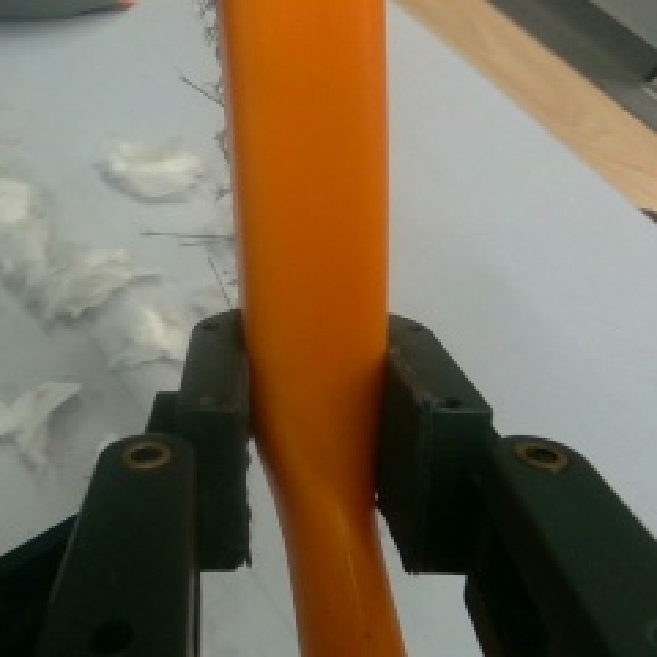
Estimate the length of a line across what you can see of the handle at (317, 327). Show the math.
True size ≈ 2.2 cm
Edges: (246, 331), (388, 325)
Size in pixels = √((388 - 246)² + (331 - 325)²) = 142 px
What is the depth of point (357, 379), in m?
0.090
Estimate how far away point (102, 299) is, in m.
0.264
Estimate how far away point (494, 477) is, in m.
0.070
